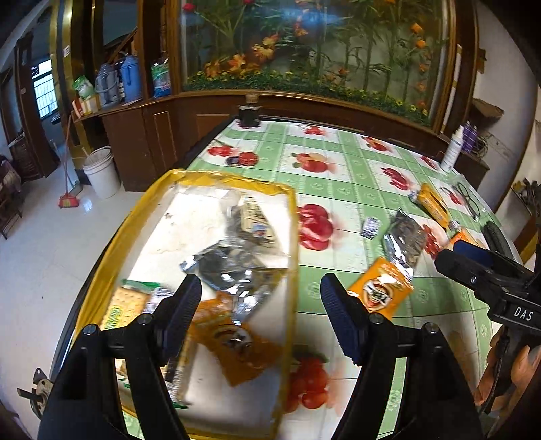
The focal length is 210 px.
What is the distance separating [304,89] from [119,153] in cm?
139.8

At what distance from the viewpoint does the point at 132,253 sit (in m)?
0.21

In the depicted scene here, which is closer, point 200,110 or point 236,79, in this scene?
point 236,79

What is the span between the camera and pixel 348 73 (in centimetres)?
95.2

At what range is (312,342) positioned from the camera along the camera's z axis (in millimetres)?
171

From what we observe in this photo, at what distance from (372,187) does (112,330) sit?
0.42 m

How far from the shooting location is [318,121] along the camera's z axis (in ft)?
3.70

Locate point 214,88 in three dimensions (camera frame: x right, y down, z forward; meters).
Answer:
(-0.286, -0.835, 1.097)

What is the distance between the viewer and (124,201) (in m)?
1.44

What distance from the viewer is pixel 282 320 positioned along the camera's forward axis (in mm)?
184

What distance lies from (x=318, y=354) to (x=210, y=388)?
0.337ft

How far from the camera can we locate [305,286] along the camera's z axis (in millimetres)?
215

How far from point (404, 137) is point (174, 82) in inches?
60.80

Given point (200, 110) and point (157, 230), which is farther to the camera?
point (200, 110)

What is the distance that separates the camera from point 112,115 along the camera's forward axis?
1046 millimetres

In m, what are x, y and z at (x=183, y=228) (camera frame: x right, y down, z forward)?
(-0.102, 0.009, 0.262)

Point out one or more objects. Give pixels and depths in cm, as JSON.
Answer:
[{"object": "silver foil pack", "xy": [233, 267], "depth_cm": 19.3}, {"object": "orange pack", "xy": [236, 342], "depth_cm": 15.2}, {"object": "shallow yellow-rimmed box", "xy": [135, 216], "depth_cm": 21.5}]

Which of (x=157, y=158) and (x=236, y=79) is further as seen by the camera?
(x=157, y=158)
